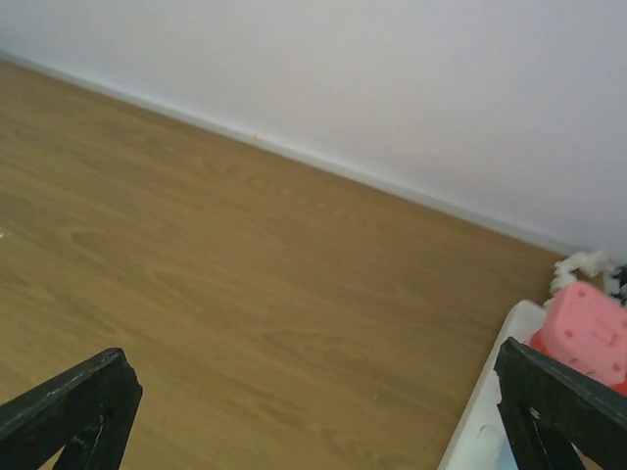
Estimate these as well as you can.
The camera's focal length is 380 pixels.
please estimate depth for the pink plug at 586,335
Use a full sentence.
Looking through the camera, the pink plug at 586,335 is about 29.4 cm away.
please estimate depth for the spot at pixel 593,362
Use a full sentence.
Looking through the camera, the spot at pixel 593,362 is about 28.1 cm away.
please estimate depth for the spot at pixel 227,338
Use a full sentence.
Looking through the camera, the spot at pixel 227,338 is about 36.2 cm away.
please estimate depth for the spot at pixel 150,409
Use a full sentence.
Looking through the camera, the spot at pixel 150,409 is about 31.9 cm away.
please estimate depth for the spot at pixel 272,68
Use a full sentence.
Looking through the camera, the spot at pixel 272,68 is about 46.4 cm away.
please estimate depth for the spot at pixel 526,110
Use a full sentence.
Looking through the camera, the spot at pixel 526,110 is about 38.1 cm away.
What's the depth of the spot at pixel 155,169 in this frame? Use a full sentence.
Seen from the camera, the spot at pixel 155,169 lies at a depth of 49.3 cm.
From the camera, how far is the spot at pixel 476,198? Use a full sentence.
The spot at pixel 476,198 sits 48.4 cm from the camera.
